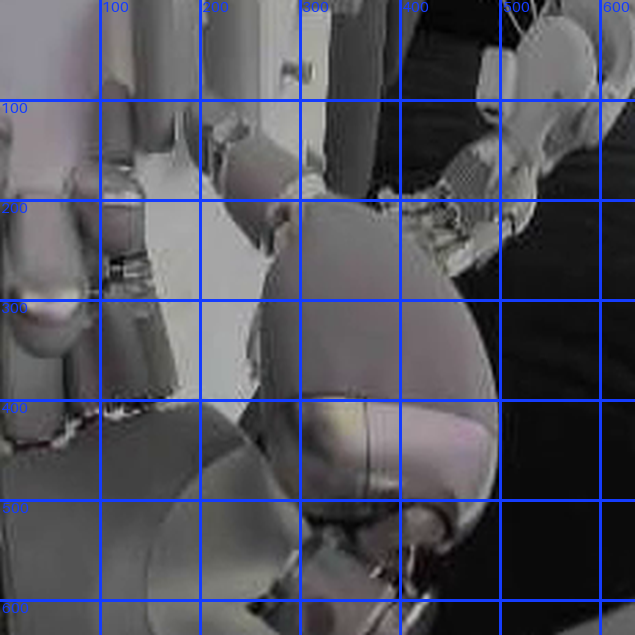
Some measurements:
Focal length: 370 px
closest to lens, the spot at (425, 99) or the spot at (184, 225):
The spot at (184, 225).
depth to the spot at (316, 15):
265 millimetres.
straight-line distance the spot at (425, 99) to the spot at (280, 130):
1847 millimetres.
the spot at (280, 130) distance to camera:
254 millimetres.
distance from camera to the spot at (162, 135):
117 millimetres.
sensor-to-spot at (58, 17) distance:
77 millimetres.
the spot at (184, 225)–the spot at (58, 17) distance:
110 millimetres.
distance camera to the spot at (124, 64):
108 millimetres.
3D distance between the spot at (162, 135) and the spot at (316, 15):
216 millimetres.
